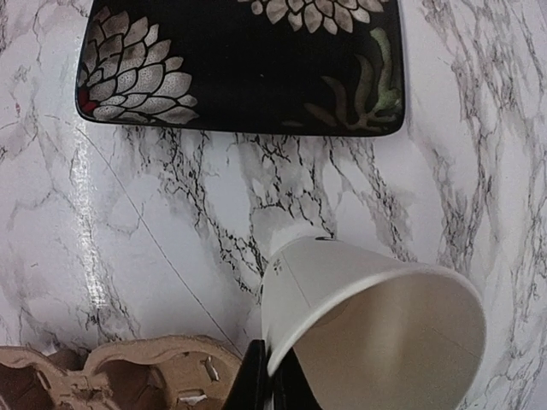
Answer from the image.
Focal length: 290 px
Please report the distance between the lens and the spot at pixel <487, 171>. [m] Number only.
0.200
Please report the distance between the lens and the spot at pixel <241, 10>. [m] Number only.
0.158
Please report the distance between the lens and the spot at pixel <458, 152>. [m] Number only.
0.195
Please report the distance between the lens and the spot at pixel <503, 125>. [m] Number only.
0.201
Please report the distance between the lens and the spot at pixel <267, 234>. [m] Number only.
0.180
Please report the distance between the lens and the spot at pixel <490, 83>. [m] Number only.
0.196
